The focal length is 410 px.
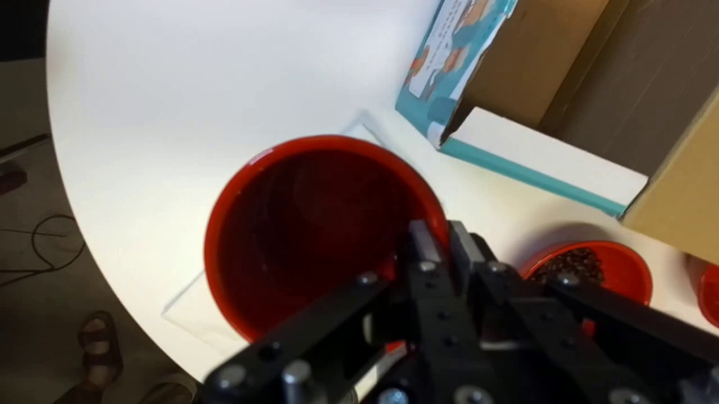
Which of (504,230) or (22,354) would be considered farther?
(22,354)

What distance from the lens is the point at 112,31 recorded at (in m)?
0.385

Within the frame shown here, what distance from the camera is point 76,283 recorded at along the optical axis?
1.409 metres

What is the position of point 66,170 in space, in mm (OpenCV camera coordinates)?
(-308, -35, 432)

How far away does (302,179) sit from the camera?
23.1 centimetres

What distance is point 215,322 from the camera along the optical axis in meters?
0.522

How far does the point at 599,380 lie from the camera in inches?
3.01

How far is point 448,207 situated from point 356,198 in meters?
0.277

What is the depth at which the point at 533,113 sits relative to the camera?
0.424 metres

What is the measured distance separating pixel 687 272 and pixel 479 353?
1.958 feet

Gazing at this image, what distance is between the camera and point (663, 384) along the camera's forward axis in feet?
0.330

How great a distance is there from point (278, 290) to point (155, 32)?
31.4 cm

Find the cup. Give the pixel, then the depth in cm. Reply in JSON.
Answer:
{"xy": [314, 225], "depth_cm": 23.8}

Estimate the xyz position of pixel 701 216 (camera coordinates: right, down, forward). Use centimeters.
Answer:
(24.0, 0.9, 29.0)

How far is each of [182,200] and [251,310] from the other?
1.043ft

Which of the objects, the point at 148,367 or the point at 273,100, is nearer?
the point at 273,100

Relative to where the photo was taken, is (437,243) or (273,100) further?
(273,100)

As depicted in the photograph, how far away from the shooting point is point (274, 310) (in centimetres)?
19.1
